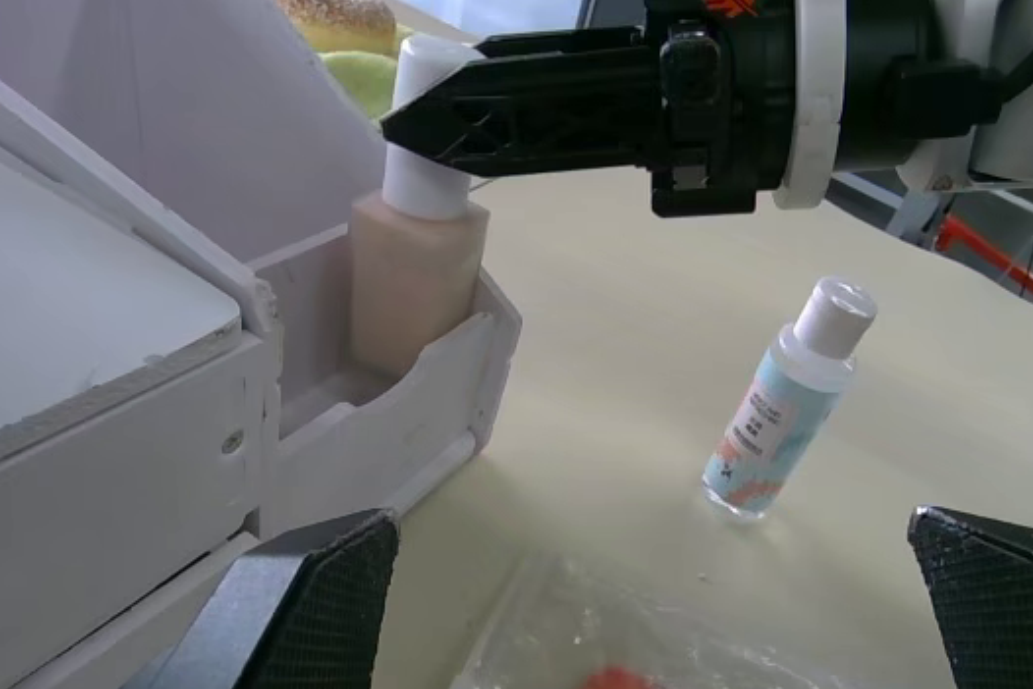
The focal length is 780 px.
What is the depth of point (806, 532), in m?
0.328
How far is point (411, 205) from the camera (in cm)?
22.2
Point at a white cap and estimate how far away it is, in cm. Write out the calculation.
Location: (837, 313)
Edges: (818, 351), (853, 286)
Size in the image = sqrt((853 - 818)^2 + (351 - 286)^2) = 74 px
Real size ≈ 2.6 cm
Distance from the camera = focal length * real size / size in the image = 780 * 2.6 / 74 = 27.4 cm
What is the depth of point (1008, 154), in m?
0.203
